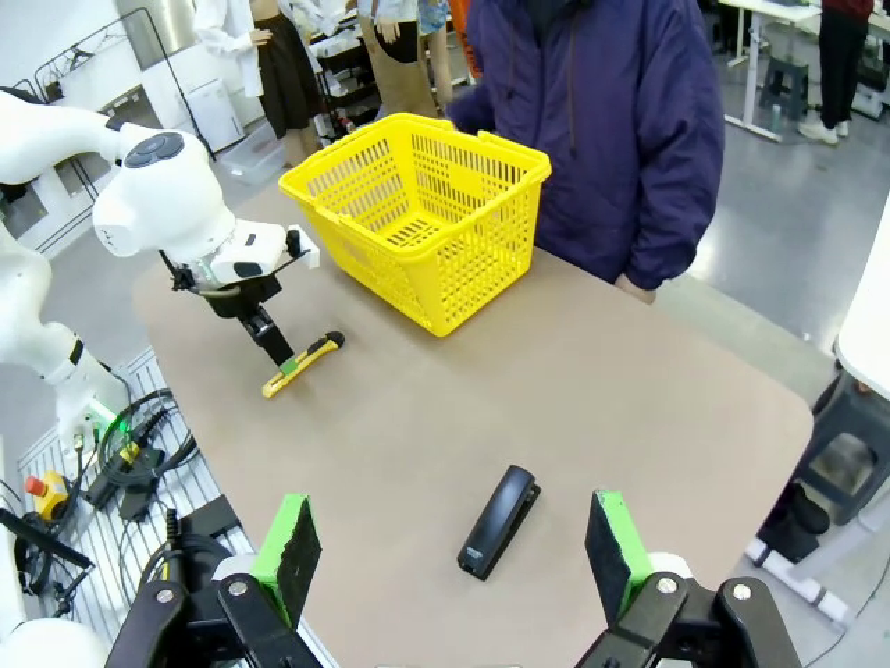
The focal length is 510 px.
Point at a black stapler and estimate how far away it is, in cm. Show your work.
Pixel: (511, 501)
Opposite edges: (468, 571), (528, 472)
Apparent size = √((528 - 468)² + (571 - 472)²) = 116 px
Real size ≈ 11.5 cm
Depth = focal length · real size / apparent size = 510 · 11.5 / 116 = 50.6 cm
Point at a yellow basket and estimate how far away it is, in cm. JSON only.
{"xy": [422, 208], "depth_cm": 89.9}
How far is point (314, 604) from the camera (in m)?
0.49
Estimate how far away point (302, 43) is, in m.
2.07
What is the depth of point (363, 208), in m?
0.84
